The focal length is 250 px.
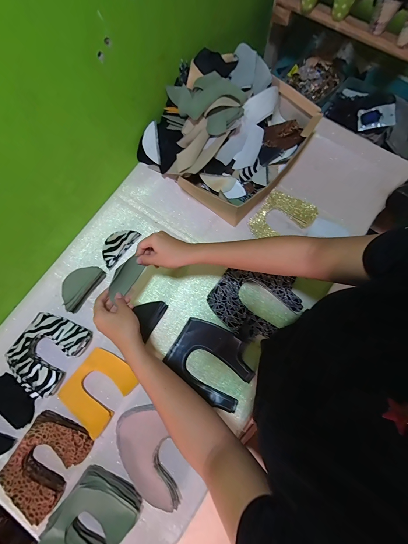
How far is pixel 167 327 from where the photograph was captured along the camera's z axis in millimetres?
585

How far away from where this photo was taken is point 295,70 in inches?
32.39

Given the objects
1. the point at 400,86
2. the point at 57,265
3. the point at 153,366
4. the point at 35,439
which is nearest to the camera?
the point at 153,366

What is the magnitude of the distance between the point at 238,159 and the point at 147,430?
68.4 centimetres

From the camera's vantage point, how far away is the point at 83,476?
496 millimetres

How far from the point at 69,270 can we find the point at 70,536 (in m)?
0.534

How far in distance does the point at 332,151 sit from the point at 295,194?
16.0cm

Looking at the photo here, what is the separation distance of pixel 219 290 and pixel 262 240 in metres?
0.193

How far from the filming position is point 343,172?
68.3 centimetres

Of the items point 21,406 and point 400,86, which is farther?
point 400,86

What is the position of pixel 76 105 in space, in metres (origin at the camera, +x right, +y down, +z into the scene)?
(-0.247, -0.323, 0.475)

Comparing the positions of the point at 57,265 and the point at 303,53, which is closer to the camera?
the point at 57,265

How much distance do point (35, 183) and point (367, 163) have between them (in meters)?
0.804

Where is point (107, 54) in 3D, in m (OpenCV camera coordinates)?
(-0.174, -0.392, 0.442)

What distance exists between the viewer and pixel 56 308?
600mm

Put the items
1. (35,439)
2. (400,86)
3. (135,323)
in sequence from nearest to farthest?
(135,323) < (35,439) < (400,86)

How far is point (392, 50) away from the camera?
626 millimetres

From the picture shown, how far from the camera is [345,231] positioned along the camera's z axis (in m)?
0.631

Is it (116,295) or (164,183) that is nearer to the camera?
(116,295)

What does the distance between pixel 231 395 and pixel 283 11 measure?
1.027 metres

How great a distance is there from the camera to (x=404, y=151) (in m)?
0.796

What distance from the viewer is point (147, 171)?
679mm

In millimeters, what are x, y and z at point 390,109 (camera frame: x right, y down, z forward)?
(575, -502, 758)
